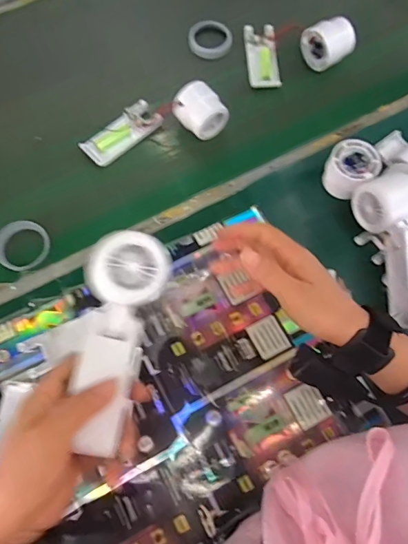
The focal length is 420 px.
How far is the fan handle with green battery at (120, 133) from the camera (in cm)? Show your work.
Opposite edges: (92, 162), (157, 113)
Physical span ≈ 10.5 cm
Apparent span = √((157 - 92)² + (162 - 113)²) = 81 px
Distance from the camera = focal length × physical span / apparent span = 420 × 10.5 / 81 = 54.4 cm
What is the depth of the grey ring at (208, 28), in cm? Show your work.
Opposite edges: (187, 40), (232, 40)
Physical span ≈ 6.5 cm
Apparent span = 232 - 187 = 45 px
Distance from the camera = focal length × physical span / apparent span = 420 × 6.5 / 45 = 60.7 cm
